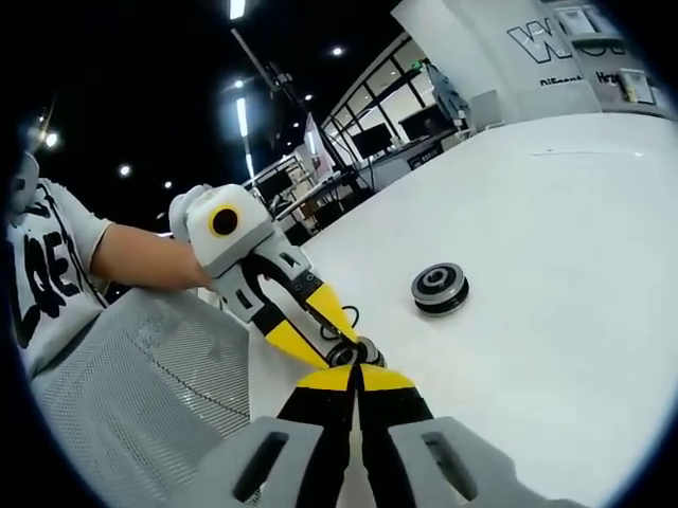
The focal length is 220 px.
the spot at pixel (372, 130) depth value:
92 in
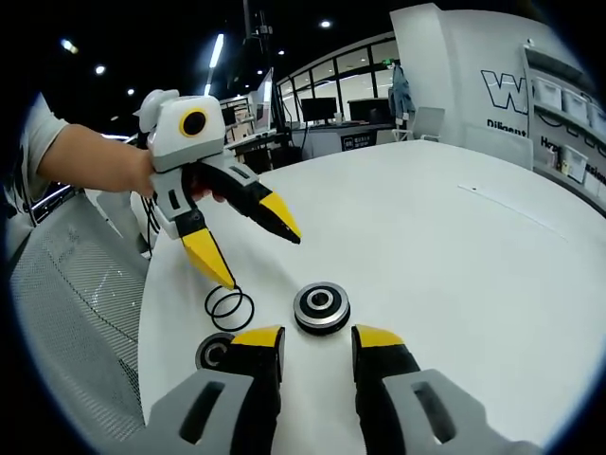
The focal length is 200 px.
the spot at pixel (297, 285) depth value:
7 in
